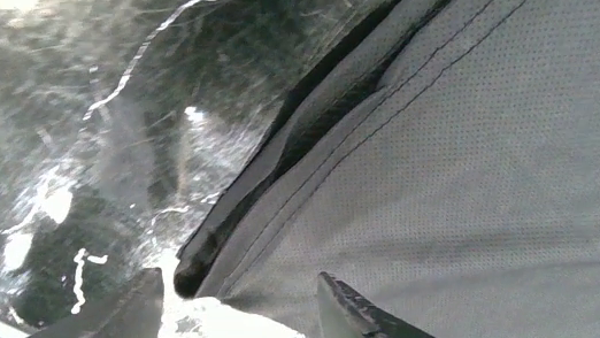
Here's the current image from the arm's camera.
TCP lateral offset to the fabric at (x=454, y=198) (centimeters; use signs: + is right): 7
